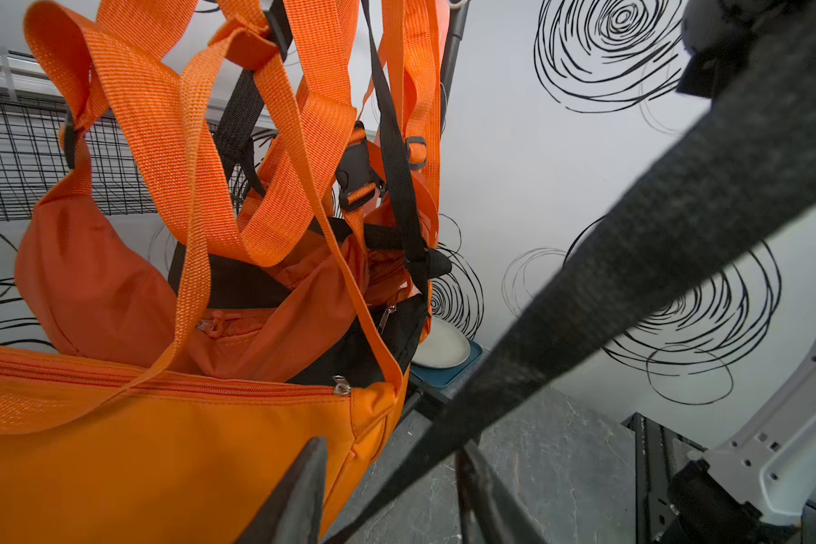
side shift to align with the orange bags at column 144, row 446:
13.5 cm to the left.
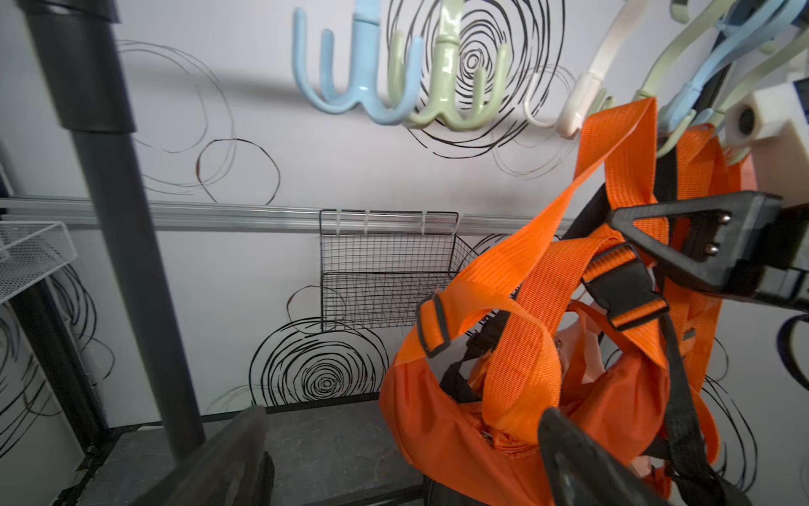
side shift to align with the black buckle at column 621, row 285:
17.2 cm to the right.
